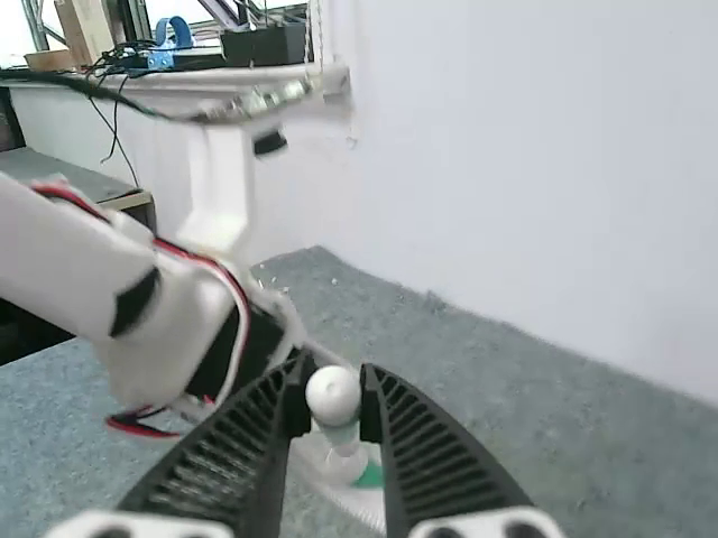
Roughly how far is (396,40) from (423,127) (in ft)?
0.34

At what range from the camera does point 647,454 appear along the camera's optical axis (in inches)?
14.68

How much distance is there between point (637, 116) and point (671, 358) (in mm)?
225

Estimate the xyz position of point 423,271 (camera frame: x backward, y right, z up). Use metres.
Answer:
(-0.688, 0.074, -0.003)

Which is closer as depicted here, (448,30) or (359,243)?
(448,30)

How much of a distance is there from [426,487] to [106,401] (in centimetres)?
45.5

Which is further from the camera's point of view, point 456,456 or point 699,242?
point 699,242

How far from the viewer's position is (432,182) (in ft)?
2.09

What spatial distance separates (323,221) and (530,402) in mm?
487

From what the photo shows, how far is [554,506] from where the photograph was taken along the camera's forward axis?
34.0cm

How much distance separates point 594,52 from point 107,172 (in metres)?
1.45

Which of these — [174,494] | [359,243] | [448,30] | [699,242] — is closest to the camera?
[174,494]

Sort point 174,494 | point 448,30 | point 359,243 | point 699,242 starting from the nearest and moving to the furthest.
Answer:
point 174,494 < point 699,242 < point 448,30 < point 359,243

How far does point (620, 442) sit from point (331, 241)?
0.53 metres

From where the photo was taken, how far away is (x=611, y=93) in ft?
1.47

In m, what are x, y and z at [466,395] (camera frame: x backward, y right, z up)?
(-0.436, 0.083, -0.108)

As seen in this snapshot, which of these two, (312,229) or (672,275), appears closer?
(672,275)

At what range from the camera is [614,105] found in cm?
45.0

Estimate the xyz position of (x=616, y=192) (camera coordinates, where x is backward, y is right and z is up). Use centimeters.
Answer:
(-47.3, 23.0, 7.2)

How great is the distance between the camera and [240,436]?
0.10 metres

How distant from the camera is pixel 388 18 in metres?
0.60

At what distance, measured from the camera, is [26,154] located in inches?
74.32

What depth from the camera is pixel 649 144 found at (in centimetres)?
43.9
